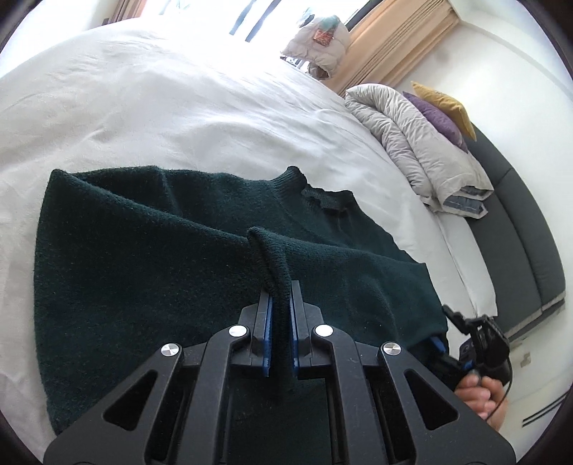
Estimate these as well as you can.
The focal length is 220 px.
- Of the rolled grey duvet at x=412, y=143 and the dark green sweater at x=150, y=272, which lies nearer to the camera?
- the dark green sweater
- How far is the white bed at x=179, y=107 from where the picture was taken? A rough figure will do.
- 22 centimeters
- For this image, determine the depth of the folded sleeve cuff at x=272, y=258. A rough figure will do.
- 11 centimeters
- Identify the one closer to the camera: the spot at pixel x=149, y=96 or the spot at pixel x=351, y=81.
- the spot at pixel x=149, y=96
- which is deeper the spot at pixel x=412, y=130 or the spot at pixel x=173, y=238
- the spot at pixel x=412, y=130
